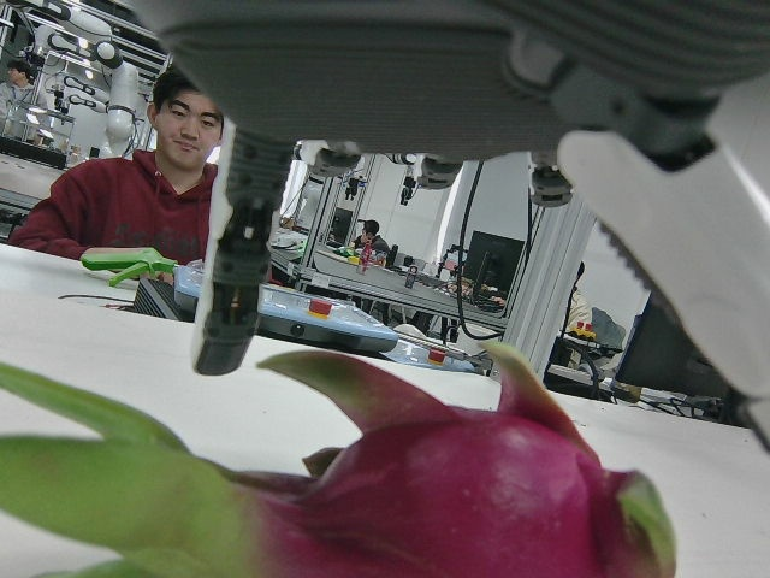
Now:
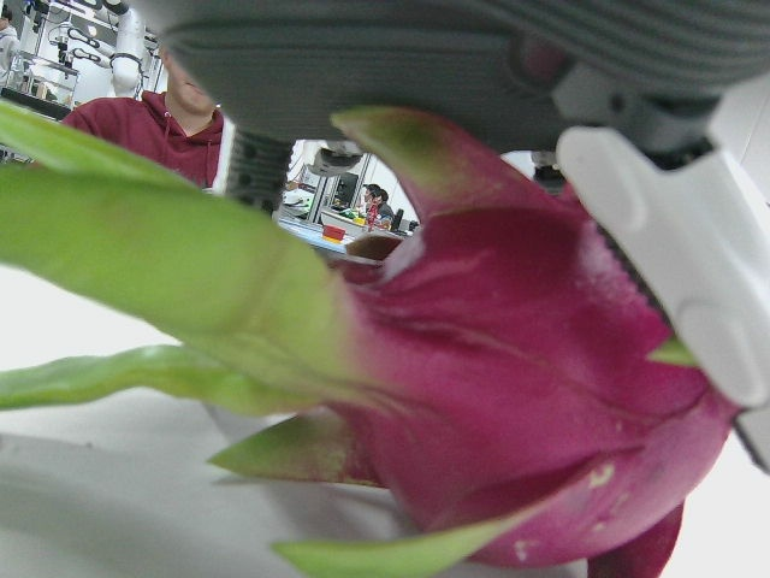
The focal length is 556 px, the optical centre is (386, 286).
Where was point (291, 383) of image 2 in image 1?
out of view
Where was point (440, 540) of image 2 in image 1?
out of view
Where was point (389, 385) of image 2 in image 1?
out of view
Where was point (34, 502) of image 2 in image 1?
out of view
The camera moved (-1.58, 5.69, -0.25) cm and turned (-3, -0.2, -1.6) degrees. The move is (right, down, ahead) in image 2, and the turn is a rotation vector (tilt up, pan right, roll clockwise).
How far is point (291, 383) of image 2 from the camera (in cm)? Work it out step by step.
Same point in image 1: out of view, so can't triangulate
Depth ≈ 10.3 cm
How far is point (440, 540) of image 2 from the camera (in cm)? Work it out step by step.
Same point in image 1: out of view, so can't triangulate
Depth ≈ 10.4 cm
